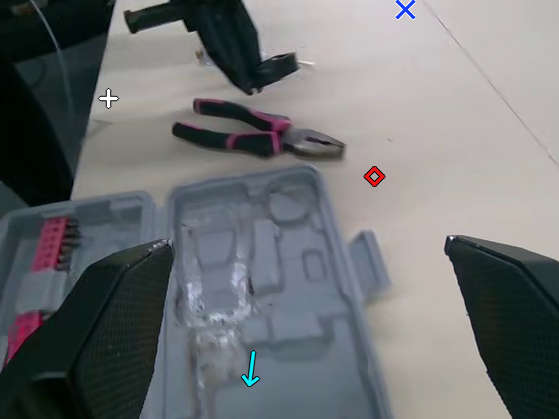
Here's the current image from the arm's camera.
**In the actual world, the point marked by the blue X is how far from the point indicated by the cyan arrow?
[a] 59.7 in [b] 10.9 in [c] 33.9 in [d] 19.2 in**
[d] 19.2 in

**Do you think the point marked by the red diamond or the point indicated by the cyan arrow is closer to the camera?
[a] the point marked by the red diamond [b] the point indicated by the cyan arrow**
[b] the point indicated by the cyan arrow

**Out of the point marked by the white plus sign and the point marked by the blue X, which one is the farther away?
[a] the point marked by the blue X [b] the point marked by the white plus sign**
[a] the point marked by the blue X

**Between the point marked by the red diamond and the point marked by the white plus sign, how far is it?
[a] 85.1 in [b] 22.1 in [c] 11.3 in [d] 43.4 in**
[c] 11.3 in

